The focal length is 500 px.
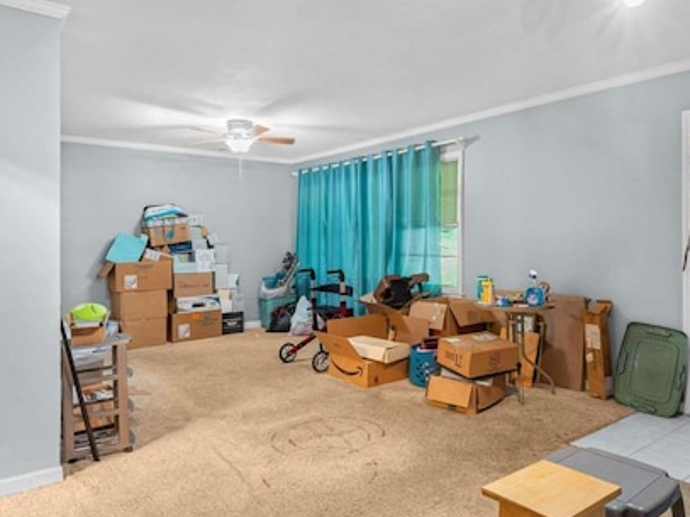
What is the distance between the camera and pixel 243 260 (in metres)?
7.17

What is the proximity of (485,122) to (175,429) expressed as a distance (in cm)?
368

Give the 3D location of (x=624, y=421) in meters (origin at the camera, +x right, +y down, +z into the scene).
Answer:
(1.89, 1.10, 3.33)

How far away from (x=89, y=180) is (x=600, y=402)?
5840mm

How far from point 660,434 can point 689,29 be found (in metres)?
2.46

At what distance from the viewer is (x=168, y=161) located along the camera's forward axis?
6564mm

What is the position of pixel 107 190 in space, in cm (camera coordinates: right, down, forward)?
(-285, -82, 620)

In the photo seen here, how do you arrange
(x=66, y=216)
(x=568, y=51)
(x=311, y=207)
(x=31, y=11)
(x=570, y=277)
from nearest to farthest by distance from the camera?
(x=31, y=11) < (x=568, y=51) < (x=570, y=277) < (x=66, y=216) < (x=311, y=207)

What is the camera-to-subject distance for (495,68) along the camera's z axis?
3486mm

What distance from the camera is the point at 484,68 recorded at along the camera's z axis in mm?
3492

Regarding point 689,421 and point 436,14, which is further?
point 689,421

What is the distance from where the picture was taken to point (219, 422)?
3.43 m

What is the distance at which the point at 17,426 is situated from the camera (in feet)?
8.42

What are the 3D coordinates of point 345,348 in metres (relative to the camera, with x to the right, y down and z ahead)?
(0.01, 0.77, 4.35)

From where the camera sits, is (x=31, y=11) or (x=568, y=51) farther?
(x=568, y=51)

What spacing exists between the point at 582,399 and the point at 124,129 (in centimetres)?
515

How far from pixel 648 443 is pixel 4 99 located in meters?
3.99

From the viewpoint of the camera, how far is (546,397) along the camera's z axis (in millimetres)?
3788

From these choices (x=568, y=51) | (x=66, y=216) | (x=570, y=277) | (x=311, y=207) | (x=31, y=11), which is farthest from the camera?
(x=311, y=207)

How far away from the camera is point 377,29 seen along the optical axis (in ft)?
9.40

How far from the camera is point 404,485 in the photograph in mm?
2508

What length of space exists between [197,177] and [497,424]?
16.6ft
